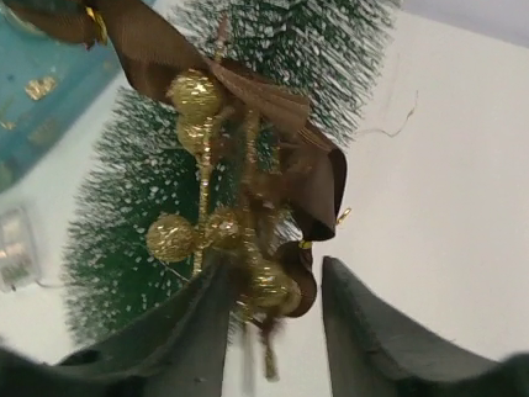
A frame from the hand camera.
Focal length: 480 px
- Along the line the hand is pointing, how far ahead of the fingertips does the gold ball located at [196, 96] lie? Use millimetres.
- The gold ball located at [196, 96]: 27 millimetres.
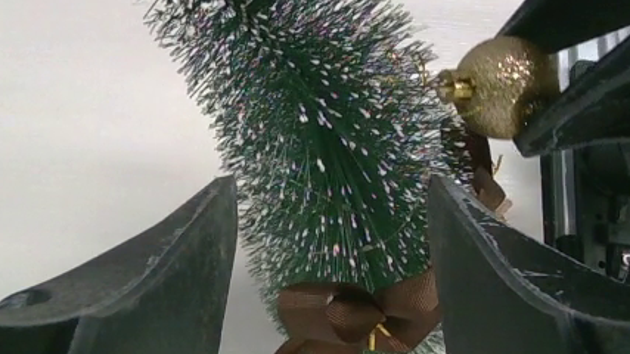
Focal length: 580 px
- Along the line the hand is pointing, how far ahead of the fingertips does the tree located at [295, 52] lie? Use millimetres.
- The tree located at [295, 52]: 40 millimetres.
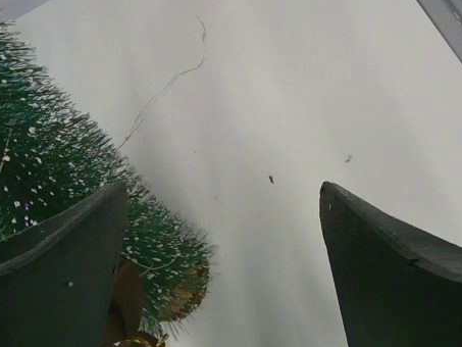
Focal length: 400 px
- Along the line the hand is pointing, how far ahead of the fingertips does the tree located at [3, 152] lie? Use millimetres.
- The tree located at [3, 152]: 18 millimetres.
